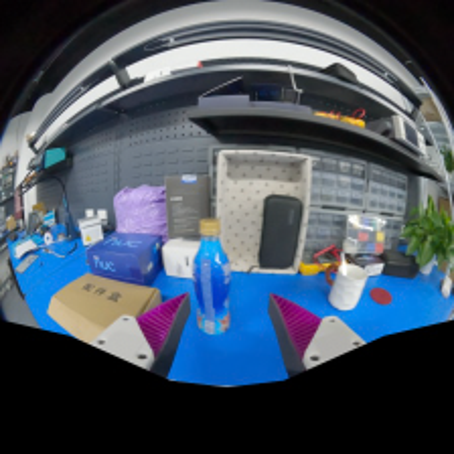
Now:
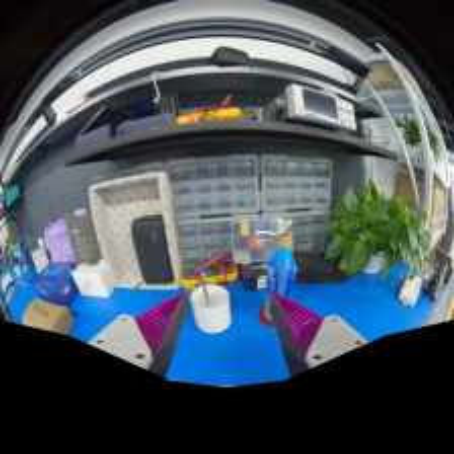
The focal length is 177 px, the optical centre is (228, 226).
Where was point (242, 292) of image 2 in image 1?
hidden
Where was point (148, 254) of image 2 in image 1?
[277, 233]
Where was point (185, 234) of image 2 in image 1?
hidden
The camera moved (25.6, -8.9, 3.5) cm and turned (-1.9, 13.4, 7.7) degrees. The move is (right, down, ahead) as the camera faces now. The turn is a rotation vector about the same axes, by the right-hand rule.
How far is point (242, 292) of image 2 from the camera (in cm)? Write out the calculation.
Match in image 1: hidden, so can't triangulate
Estimated depth ~ 50.0 cm
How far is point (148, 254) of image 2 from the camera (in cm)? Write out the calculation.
Match in image 1: (277, 233)
Lens distortion: too large to triangulate
Estimated depth ~ 47.8 cm
